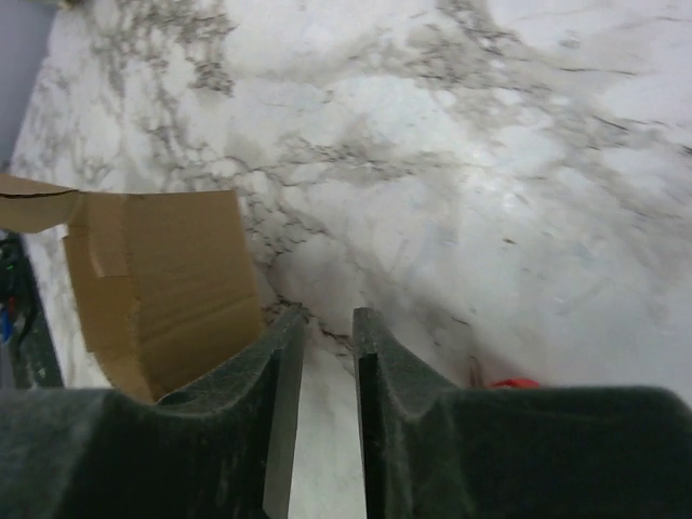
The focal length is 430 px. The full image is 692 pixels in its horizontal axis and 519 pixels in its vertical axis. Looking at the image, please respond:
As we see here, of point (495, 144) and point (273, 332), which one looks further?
point (495, 144)

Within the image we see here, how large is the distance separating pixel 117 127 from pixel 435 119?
1.269ft

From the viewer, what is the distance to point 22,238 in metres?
0.637

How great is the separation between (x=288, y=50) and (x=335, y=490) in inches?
10.55

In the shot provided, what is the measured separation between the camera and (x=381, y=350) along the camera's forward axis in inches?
3.96

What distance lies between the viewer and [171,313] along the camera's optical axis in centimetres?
17.6

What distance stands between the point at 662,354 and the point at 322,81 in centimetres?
21.8

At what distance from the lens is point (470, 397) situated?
3.4cm

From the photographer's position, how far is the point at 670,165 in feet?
0.472

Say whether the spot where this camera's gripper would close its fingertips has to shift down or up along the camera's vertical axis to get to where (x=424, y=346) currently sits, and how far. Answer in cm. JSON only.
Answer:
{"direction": "down", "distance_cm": 2.1}

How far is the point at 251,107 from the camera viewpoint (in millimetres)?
301

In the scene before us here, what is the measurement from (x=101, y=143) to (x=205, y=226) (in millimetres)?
371

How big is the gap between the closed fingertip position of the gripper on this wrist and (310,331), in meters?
0.096

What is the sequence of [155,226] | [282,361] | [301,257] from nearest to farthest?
[282,361] → [155,226] → [301,257]

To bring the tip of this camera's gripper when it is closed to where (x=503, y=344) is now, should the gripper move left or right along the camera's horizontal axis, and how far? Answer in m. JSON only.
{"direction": "right", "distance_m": 0.070}

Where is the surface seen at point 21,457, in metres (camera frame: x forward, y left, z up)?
(0.031, 0.024, -0.014)

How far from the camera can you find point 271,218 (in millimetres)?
273

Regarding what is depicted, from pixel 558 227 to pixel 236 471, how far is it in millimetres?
149

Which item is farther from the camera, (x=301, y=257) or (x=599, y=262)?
(x=301, y=257)

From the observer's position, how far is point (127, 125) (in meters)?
0.435

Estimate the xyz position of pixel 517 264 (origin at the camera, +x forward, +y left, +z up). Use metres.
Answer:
(0.173, -0.069, -0.001)

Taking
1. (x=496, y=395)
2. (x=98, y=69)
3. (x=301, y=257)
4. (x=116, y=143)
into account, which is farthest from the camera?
(x=98, y=69)

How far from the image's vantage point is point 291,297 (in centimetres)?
25.4

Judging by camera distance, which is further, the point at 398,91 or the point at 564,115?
the point at 398,91

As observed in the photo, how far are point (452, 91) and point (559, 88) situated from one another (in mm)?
48

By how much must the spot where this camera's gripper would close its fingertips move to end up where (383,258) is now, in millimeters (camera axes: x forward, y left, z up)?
(66, -25, 20)

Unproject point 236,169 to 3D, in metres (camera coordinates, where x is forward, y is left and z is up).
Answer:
(0.304, 0.080, 0.066)
